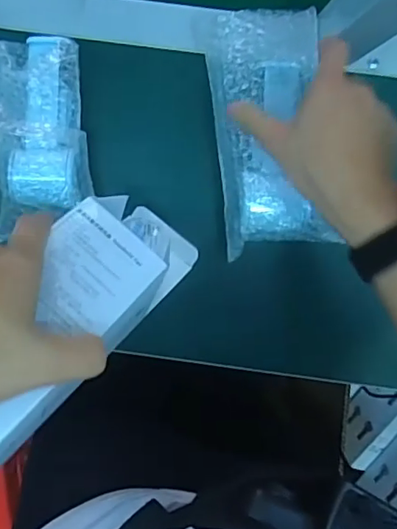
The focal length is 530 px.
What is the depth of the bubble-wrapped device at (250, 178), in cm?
45.4
